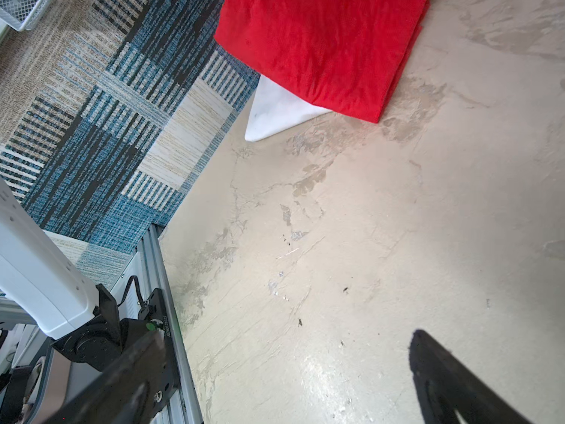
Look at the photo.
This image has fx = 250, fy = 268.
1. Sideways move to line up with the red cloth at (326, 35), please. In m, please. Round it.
Right: 0.05 m
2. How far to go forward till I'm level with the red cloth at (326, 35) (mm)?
308 mm
